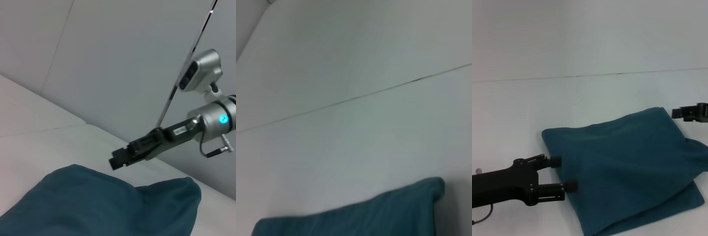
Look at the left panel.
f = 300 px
Question: how far away is the surface at (143, 145) from the camera in this shot
Measure in centimeters. Return JSON.
Answer: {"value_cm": 44.1}

Question: How far into the scene is the surface at (210, 21), counting from the camera in centimeters? Return JSON.
Answer: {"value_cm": 77.2}

Question: What distance is the surface at (210, 14) from the camera at in centimeters? Return JSON.
Answer: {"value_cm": 77.2}

Question: Depth reading at the surface at (156, 27) in centimeters? Return JSON.
Answer: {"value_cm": 81.9}

Question: Tell me the distance from the viewpoint to the surface at (168, 167). Measure in centimeters. Return JSON.
Answer: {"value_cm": 78.0}

Question: Is the surface at (34, 7) nearer the camera than the surface at (150, 175) is? Return JSON.
Answer: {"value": false}

Question: Checking: how far is the surface at (150, 175) from the surface at (143, 145) in centimeters? Return JSON.
Answer: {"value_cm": 25.6}

